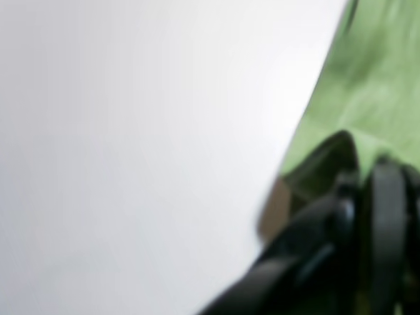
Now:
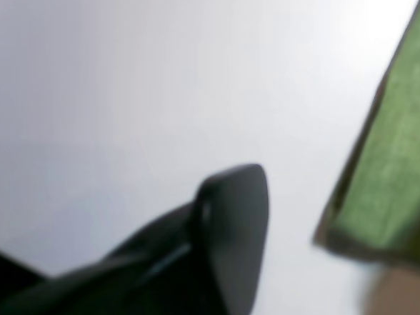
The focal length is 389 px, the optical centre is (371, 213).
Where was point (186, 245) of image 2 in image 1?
on the gripper
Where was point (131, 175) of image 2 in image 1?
out of view
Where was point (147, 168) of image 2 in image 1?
out of view
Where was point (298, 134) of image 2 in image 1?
out of view
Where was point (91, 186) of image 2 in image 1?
out of view
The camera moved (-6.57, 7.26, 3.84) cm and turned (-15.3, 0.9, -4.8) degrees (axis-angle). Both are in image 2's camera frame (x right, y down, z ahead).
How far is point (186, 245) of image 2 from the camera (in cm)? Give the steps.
Match in image 1: it moves with the camera, so can't triangulate
Estimated depth ≈ 7.5 cm
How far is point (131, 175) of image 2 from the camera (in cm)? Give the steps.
Match in image 1: out of view, so can't triangulate
Estimated depth ≈ 10.7 cm
